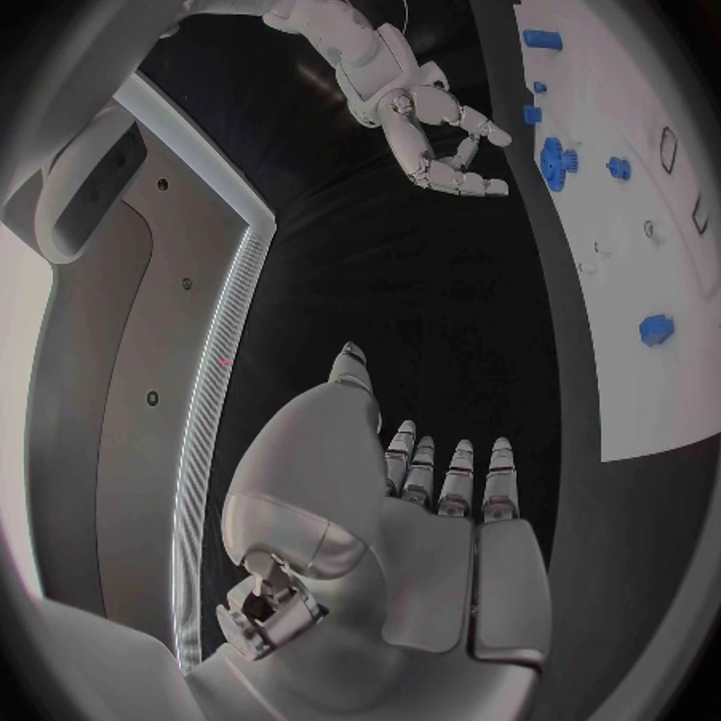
Along the camera's viewing axis, the point at <219, 565> is 0.869 m out.
As far as I can tell, the point at <278, 162> is 1.161 m from the camera.
Seen from the camera, the point at <274, 286> lies at a depth of 1.219 m.
Seen from the camera, the point at <528, 194> lies at a depth of 0.289 m.
From the viewpoint of this photo, the point at <215, 405> is 1.160 m away.
The estimated depth of the point at <242, 366> from the camera is 1.171 m.
Between the point at <528, 194> and the point at <219, 565>, the distance is 1.707 m.
The straight-line distance between the point at <274, 286> and the point at <215, 405> is 0.685 m.
